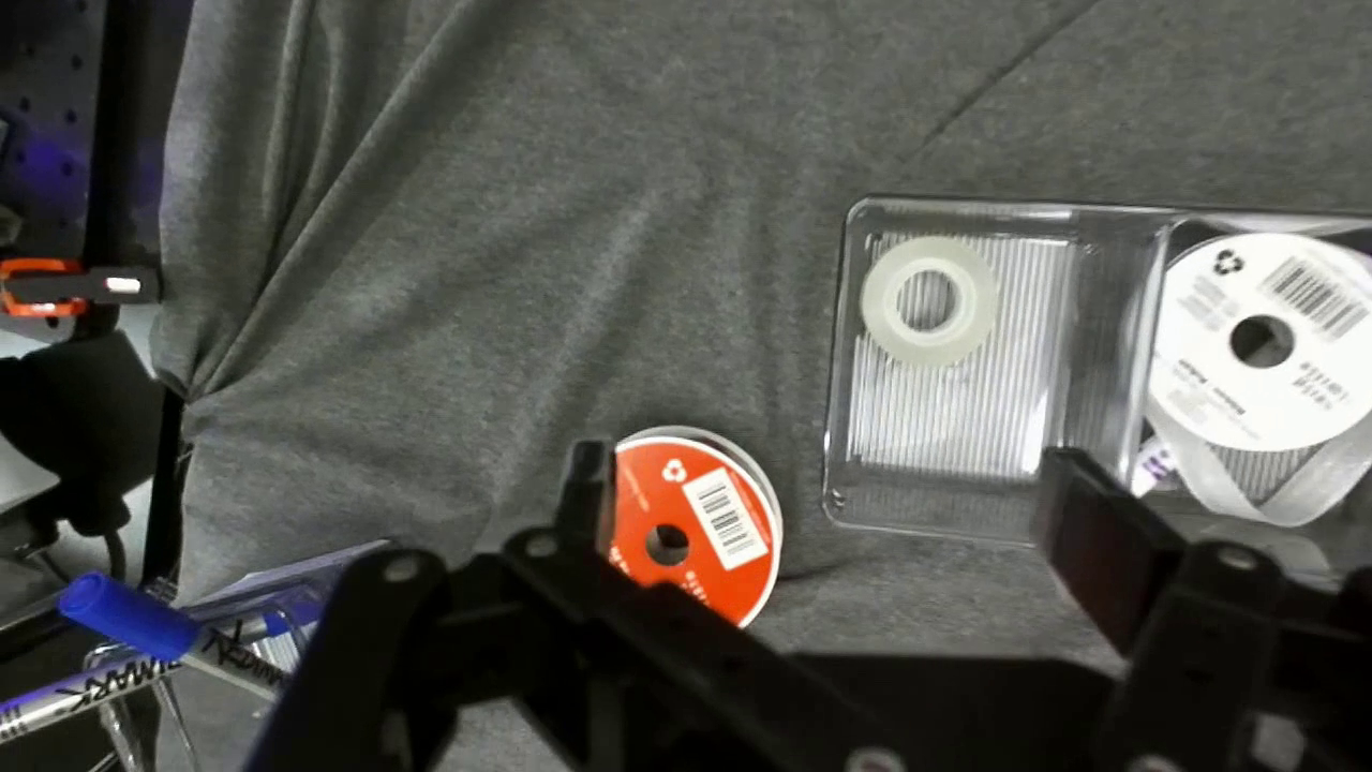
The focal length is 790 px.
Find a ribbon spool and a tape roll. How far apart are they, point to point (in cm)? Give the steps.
Ribbon spool: pixel (1234, 397), depth ≈ 32.3 cm
Tape roll: pixel (928, 350), depth ≈ 34.7 cm
Difference across the image ≈ 12.0 cm
Depth difference = 34.7 - 32.3 = 2.4 cm
Total distance = √(difference across the image² + depth difference²) = √(12.0² + 2.4²) = 12.2 cm
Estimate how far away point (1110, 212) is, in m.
0.333
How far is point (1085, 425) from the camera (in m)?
0.352
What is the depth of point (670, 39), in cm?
34.3
